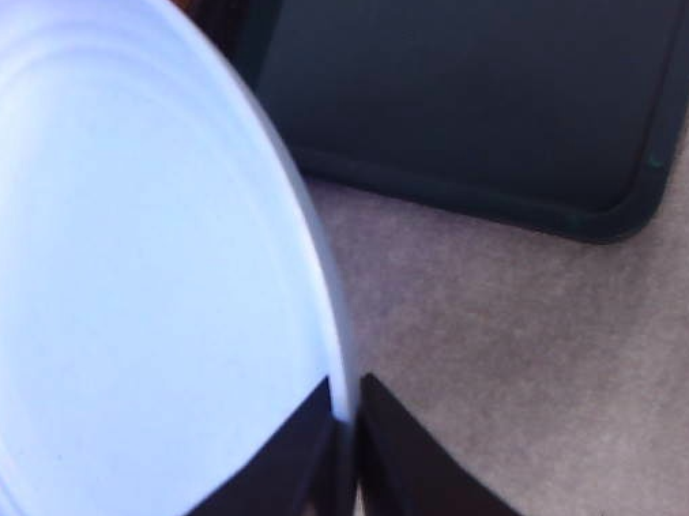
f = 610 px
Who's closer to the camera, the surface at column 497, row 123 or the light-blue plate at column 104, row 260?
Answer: light-blue plate at column 104, row 260
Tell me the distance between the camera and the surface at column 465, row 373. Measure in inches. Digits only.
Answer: 10.8
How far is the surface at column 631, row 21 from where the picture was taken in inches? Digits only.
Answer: 11.2
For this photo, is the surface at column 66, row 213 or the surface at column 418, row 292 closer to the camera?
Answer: surface at column 66, row 213
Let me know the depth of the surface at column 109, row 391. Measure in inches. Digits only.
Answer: 6.6
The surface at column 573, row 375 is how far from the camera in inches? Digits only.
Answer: 10.2
